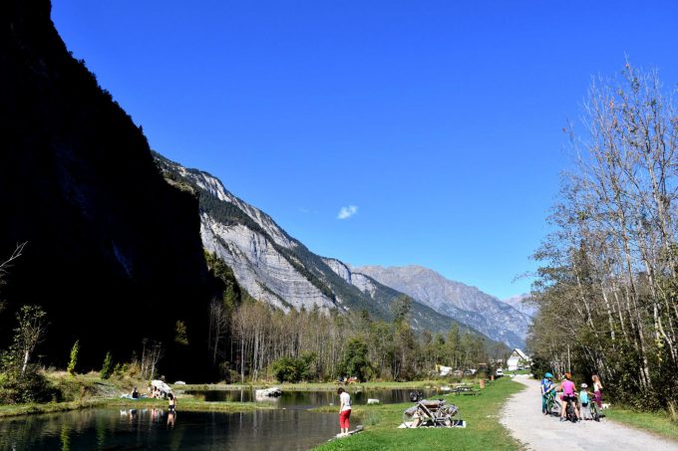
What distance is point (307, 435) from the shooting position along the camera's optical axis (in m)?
27.7

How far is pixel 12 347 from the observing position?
134ft

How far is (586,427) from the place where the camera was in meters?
20.3

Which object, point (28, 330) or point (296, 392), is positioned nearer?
point (28, 330)

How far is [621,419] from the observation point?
2245 cm

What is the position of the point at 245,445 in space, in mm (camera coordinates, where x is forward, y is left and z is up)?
(23734, 4693, -11093)

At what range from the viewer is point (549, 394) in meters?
27.3

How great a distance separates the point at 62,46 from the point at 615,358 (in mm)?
81507

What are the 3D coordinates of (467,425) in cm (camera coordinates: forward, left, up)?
(2392, -650, -1017)

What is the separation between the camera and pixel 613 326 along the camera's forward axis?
98.3 feet

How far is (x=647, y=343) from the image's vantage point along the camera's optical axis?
85.6 feet

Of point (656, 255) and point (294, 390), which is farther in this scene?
point (294, 390)

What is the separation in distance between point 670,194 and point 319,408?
111 ft

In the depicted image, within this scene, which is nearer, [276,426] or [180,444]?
[180,444]

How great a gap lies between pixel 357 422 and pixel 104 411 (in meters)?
20.4

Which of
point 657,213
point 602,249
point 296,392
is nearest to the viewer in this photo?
point 657,213

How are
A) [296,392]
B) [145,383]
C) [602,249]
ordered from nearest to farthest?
[602,249] → [145,383] → [296,392]

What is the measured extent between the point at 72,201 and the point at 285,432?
52364 mm

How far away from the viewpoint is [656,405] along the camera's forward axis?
24.2 m

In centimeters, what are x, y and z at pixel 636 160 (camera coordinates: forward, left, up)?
(2317, -1463, 319)

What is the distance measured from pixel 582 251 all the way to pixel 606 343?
672 centimetres

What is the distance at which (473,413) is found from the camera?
30078 millimetres

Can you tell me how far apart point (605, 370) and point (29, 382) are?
4564 centimetres
